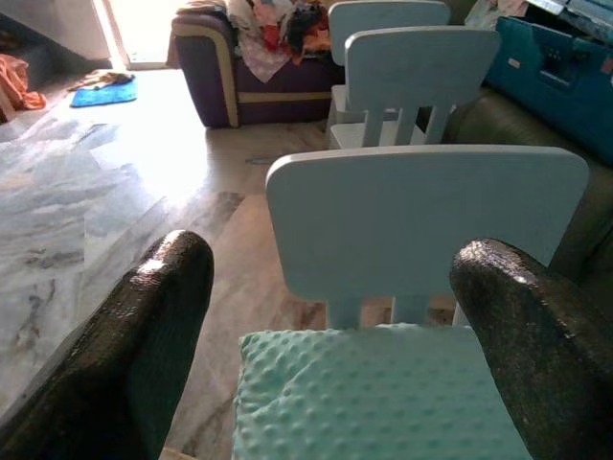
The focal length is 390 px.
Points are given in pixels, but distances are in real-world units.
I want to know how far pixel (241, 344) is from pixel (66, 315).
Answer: 0.798 meters
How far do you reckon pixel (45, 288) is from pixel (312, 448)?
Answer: 1.086 meters
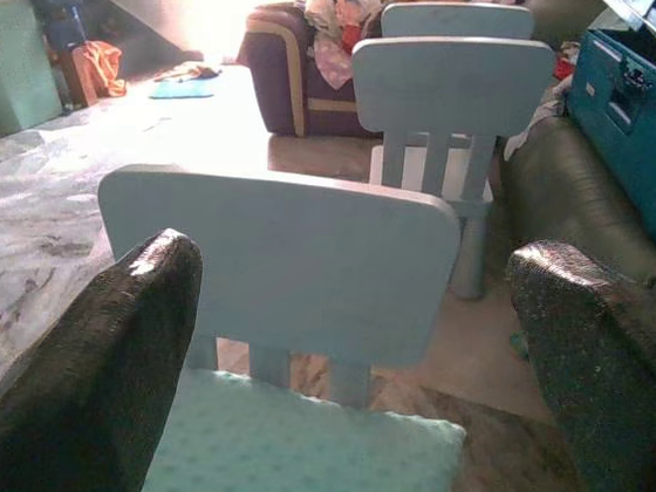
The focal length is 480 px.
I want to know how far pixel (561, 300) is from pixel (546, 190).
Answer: 0.941 meters
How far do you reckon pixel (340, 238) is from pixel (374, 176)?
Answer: 0.763 meters
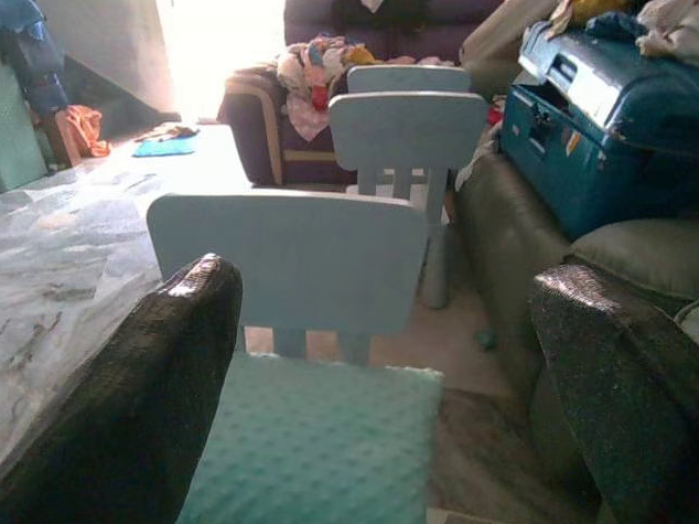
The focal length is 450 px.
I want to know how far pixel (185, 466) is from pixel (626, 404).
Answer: 0.072 meters
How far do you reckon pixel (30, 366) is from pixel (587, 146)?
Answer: 1.423 meters
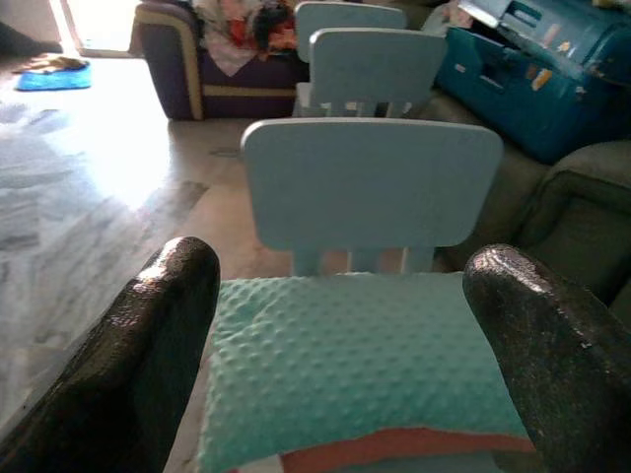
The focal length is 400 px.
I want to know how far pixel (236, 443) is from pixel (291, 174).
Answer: 0.330 meters
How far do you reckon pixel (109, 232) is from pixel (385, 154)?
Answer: 1.065 meters
